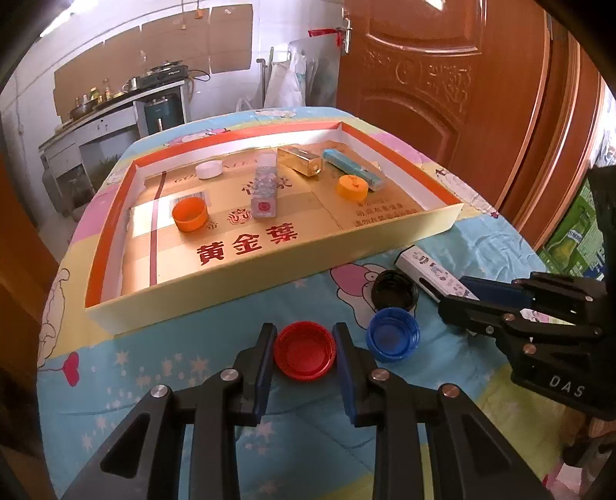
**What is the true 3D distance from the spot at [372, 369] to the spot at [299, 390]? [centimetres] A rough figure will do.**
approximately 4 centimetres

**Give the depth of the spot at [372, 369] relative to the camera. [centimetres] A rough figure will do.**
approximately 8 centimetres

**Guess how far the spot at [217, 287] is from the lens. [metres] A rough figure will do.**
approximately 0.12 metres

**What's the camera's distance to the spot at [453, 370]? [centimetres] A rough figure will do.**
approximately 11 centimetres

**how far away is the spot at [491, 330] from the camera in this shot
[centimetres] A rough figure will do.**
approximately 10 centimetres

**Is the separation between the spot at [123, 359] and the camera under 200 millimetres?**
yes

